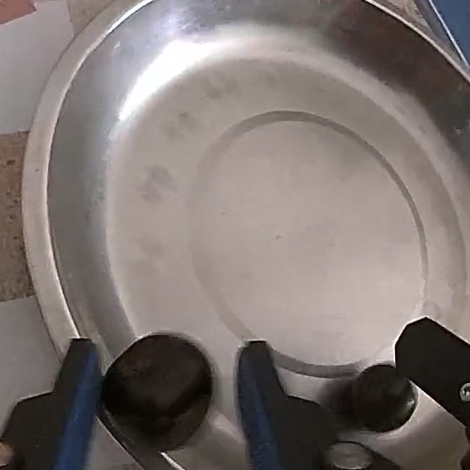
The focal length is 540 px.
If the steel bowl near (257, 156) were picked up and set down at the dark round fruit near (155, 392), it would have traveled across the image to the left.
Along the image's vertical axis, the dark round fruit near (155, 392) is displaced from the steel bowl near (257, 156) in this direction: down.
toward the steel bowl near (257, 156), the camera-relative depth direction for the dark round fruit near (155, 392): farther
